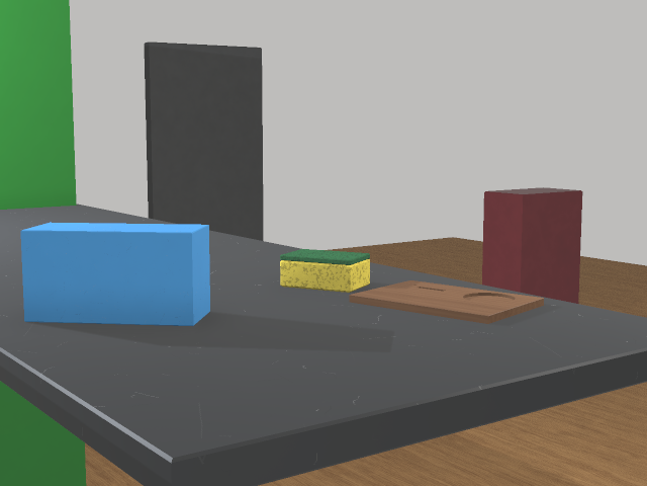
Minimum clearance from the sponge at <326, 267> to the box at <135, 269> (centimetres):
15.3
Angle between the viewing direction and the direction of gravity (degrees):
82
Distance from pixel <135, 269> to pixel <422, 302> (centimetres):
28.5
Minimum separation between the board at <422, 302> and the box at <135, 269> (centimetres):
14.8
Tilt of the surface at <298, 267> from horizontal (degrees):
87
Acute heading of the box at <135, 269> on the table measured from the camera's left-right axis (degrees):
7
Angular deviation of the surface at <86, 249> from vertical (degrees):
0
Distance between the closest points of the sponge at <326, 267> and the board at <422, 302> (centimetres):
3.1
